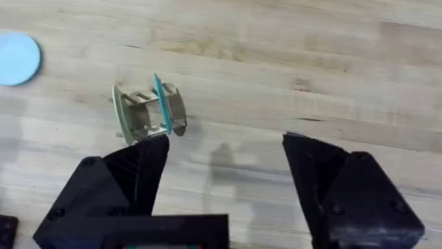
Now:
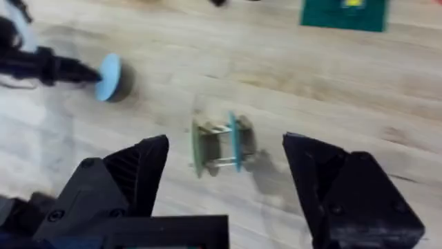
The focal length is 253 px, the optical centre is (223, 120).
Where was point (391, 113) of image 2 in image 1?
[299, 66]
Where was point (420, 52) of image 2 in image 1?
[315, 14]
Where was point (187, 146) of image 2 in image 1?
[114, 120]
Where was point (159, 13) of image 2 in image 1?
out of view
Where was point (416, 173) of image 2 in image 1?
[321, 115]
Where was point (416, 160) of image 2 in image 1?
[320, 104]
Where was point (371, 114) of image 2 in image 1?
[283, 69]
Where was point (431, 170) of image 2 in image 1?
[332, 110]
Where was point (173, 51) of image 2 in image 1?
[86, 22]
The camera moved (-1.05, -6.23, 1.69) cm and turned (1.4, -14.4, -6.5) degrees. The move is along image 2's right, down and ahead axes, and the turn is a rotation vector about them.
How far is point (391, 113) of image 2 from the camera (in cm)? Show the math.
Match in image 1: (299, 66)
Lens distortion: small
Without the rotation = (299, 66) rotated by (-1.4, 14.4, 6.5) degrees = (381, 80)
Parallax in y = 80 - 113 = -33 px
Pixels from centre = 80 - 120 = -40 px
Depth = (focal length * move down - pixels from centre * move ahead) / parallax = (253 * (-6.23) - (-40) * 1.69) / (-33) = (-1576.19 - (-67.6)) / (-33) = -1508.59 / (-33) = 45.7 cm
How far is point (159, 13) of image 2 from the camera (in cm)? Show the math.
Match in image 1: out of view, so can't triangulate
Depth ~ 61.9 cm
